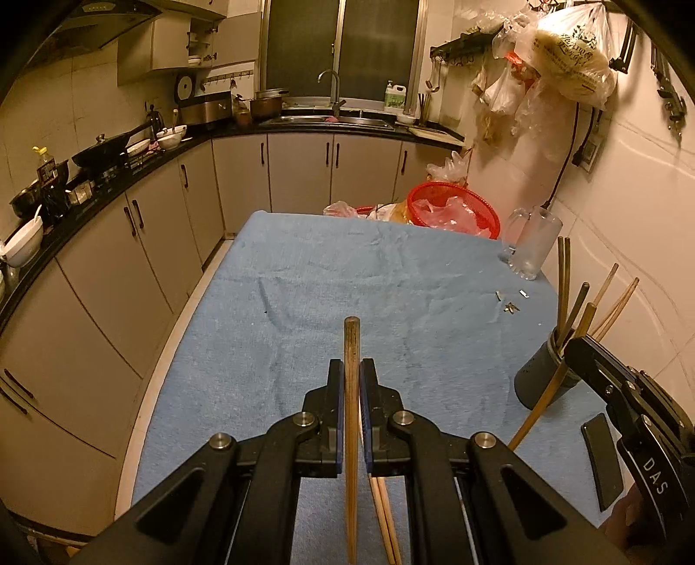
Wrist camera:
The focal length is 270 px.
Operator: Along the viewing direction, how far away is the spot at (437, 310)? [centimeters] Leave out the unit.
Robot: 40.2
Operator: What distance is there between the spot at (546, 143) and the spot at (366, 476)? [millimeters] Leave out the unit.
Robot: 835
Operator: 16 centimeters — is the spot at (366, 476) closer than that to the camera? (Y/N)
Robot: N.
